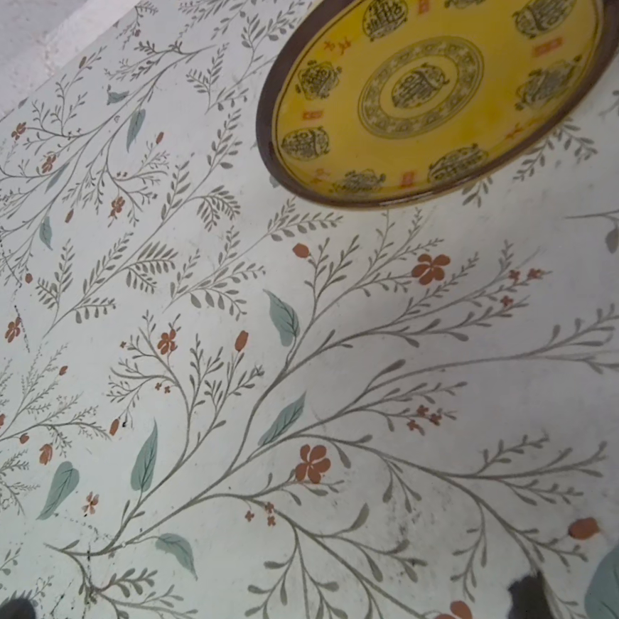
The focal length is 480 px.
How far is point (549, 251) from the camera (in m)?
0.181
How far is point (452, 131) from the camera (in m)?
0.197
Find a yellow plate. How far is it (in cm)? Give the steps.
Position in the image: (453, 50)
Edges: (268, 74), (600, 74)
Span in pixels = 600 - 268 = 332 px
Actual span ~ 12.3 cm
Depth = focal length * actual span / span in pixels = 480 * 12.3 / 332 = 17.8 cm
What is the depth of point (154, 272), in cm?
28.2
